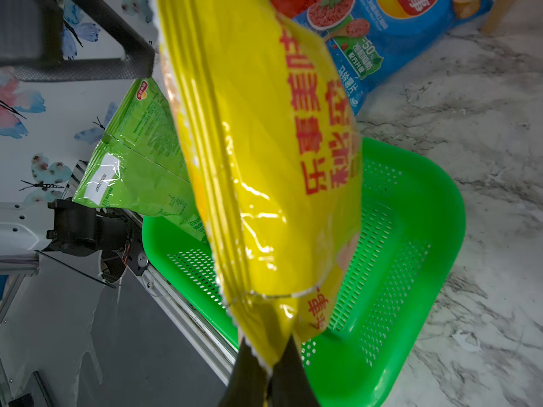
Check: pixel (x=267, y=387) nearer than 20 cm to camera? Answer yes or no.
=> Yes
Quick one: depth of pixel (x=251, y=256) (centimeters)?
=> 7 cm
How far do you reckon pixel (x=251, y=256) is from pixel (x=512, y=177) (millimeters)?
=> 364 mm
